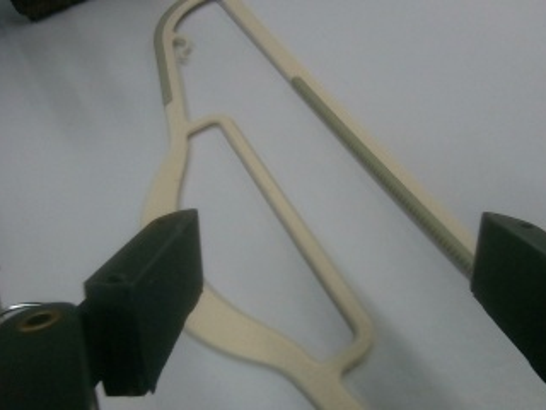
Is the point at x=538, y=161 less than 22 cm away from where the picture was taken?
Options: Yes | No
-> Yes
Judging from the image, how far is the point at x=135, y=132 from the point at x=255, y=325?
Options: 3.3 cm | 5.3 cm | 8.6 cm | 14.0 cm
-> 14.0 cm
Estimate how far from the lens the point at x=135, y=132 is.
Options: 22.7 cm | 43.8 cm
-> 22.7 cm
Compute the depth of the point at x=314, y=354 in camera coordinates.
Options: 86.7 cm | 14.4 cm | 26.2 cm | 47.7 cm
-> 14.4 cm
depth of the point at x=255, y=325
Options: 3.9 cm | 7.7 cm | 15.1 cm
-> 15.1 cm
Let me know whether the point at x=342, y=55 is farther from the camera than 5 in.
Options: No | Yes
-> Yes
